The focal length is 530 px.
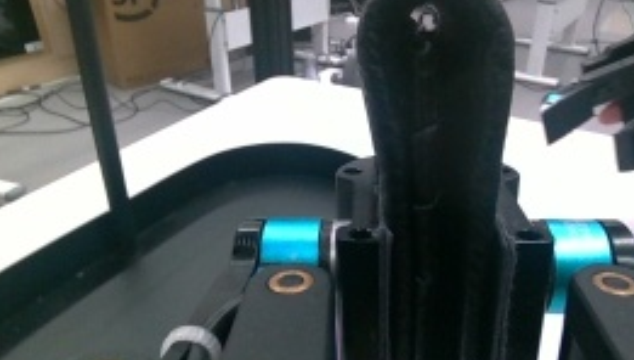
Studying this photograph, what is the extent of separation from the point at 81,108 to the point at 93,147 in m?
0.413

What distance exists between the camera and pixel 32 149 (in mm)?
1953

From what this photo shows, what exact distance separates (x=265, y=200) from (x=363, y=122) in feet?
0.585

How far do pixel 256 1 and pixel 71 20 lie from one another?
3.782 ft

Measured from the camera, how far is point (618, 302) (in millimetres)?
64

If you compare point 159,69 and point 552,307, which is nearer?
point 552,307

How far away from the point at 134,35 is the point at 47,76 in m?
0.472

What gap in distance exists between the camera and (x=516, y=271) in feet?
0.252

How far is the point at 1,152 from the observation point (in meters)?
1.944

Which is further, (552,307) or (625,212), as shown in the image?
(625,212)

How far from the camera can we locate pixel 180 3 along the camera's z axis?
252.7 cm

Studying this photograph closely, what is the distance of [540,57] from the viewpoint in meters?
2.508

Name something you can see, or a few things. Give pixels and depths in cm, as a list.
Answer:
- flat black strap (433, 207): 7.8 cm

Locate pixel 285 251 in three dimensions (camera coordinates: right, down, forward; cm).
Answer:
(-0.5, 1.2, 8.7)

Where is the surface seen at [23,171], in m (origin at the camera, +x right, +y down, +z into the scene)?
(-0.938, -0.025, 1.809)

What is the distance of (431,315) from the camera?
8.2 centimetres

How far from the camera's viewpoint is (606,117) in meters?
0.324

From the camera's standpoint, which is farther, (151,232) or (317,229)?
(151,232)
